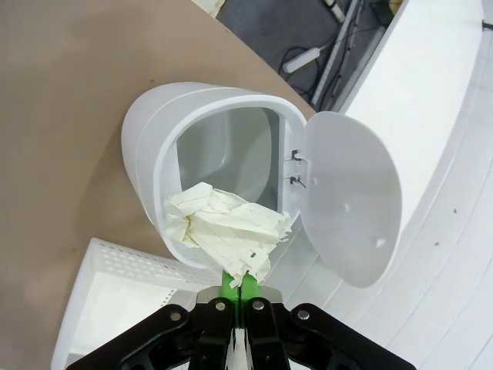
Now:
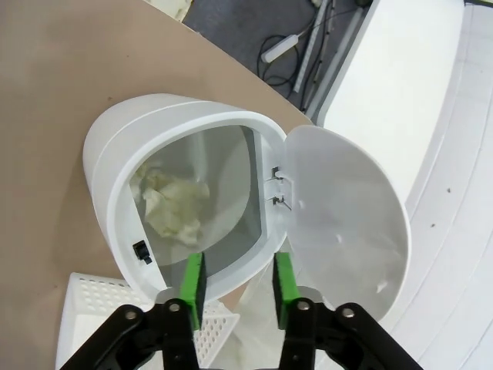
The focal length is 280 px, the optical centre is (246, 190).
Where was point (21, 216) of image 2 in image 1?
[53, 177]
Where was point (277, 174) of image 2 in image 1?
[296, 156]
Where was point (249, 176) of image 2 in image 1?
[270, 160]
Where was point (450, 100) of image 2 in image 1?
[462, 123]
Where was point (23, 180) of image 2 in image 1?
[61, 144]
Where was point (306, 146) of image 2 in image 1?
[324, 128]
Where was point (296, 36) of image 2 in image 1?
[318, 49]
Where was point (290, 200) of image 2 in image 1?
[305, 179]
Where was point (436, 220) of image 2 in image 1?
[440, 239]
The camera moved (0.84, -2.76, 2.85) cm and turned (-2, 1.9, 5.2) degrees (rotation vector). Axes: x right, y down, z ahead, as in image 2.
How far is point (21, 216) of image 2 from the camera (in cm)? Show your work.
Same point in image 1: (53, 177)
Lens distortion: too large to triangulate
Depth: about 20.3 cm
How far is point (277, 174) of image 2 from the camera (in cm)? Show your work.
Same point in image 1: (296, 156)
Lens distortion: small
Corrected for the turn = (296, 156) rotated by (2, -1.9, -5.2) degrees = (283, 142)
Shift in y = 142 - 174 = -32 px
Pixels from centre = 142 - 190 = -48 px
Depth = (focal length * move down - pixels from centre * move ahead) / shift = (280 * (-2.76) - (-48) * 2.85) / (-32) = (-772.8 - (-136.8)) / (-32) = -636 / (-32) = 19.9 cm
